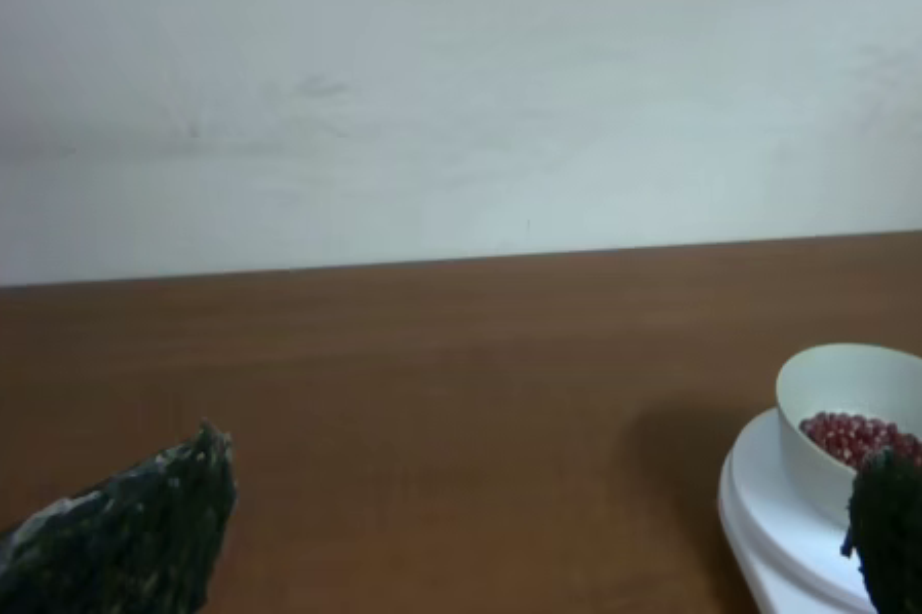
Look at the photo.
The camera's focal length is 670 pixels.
[request] Operator question: is the bowl at [855, 378] on the right of the gripper?
[reply] yes
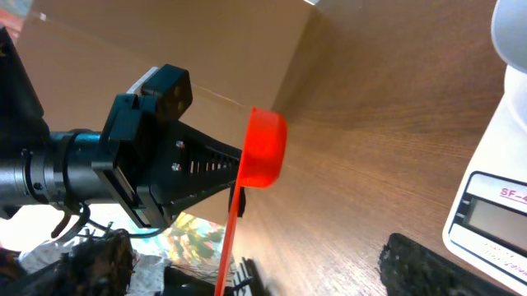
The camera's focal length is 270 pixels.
[request] Operator question: is the scale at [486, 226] on the right of the gripper?
[reply] yes
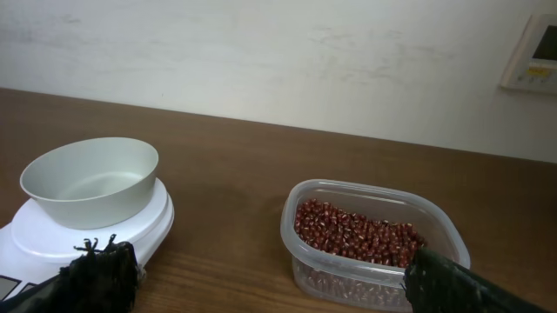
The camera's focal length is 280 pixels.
[request] Operator question: is the white scale at [37, 242] on the right of the gripper?
[reply] no
